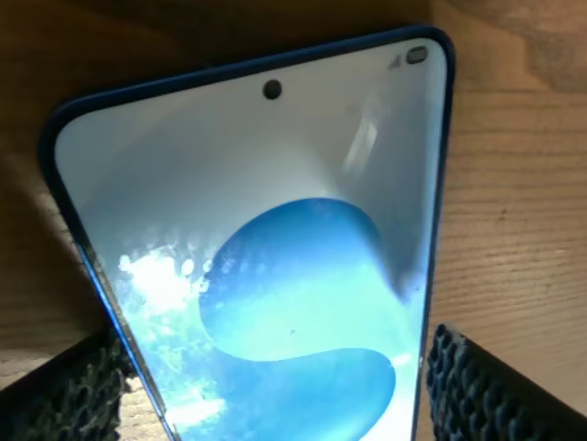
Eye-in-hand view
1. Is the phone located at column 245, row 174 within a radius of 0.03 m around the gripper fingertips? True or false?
False
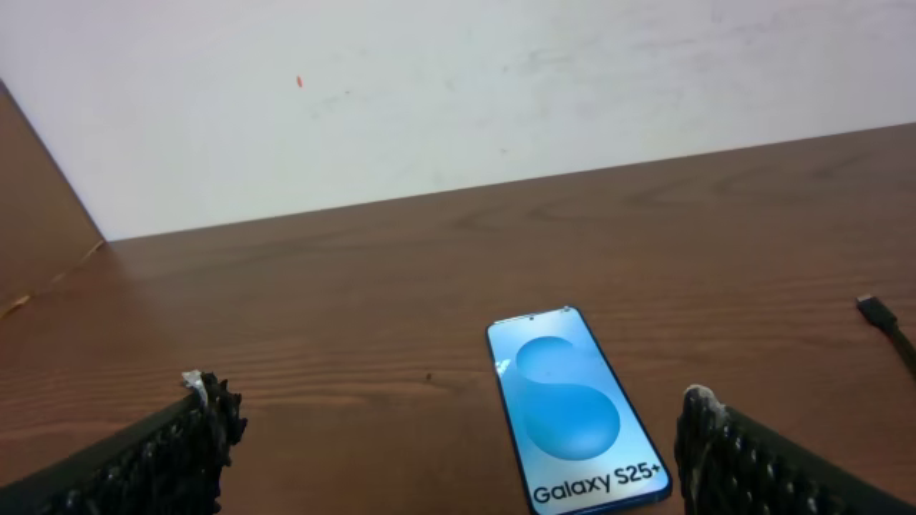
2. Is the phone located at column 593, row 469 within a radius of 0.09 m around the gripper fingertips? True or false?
False
